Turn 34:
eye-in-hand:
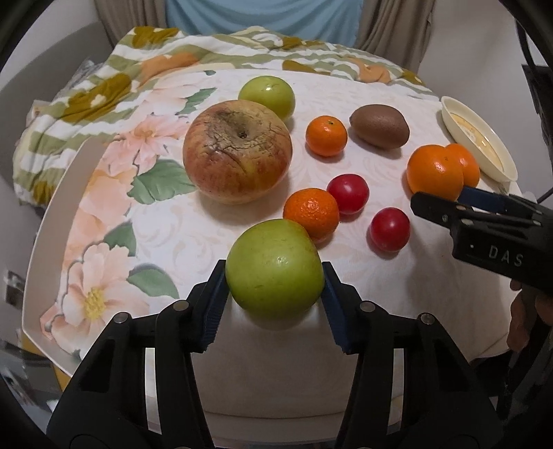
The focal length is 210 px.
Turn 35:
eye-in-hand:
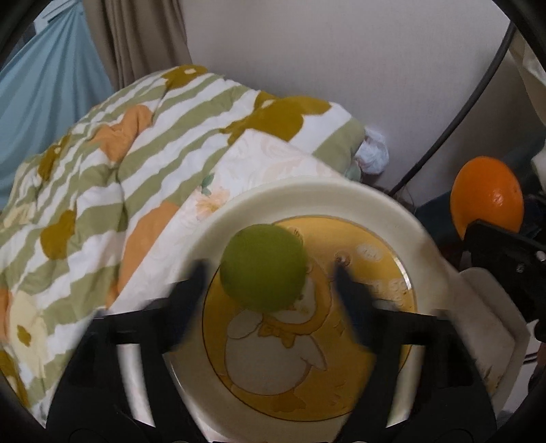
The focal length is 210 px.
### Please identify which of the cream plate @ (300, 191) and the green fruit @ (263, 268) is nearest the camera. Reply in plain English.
I'd say the green fruit.

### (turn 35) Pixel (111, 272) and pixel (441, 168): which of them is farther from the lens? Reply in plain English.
Pixel (441, 168) is more distant.

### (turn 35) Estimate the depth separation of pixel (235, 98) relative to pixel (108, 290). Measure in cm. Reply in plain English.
Pixel (235, 98) is 28.4 centimeters farther back.

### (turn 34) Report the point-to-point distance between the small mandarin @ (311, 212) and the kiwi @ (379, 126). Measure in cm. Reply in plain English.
Best guess: 12.3 centimeters.

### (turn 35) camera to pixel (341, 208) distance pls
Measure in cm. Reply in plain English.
Roughly 15.6 centimeters.

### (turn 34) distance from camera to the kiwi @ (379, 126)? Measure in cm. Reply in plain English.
17.3 centimeters, roughly.

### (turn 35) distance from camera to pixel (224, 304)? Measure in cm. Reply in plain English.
I'd estimate 13.1 centimeters.

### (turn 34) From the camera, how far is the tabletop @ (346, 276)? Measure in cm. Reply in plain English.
Roughly 13.2 centimeters.

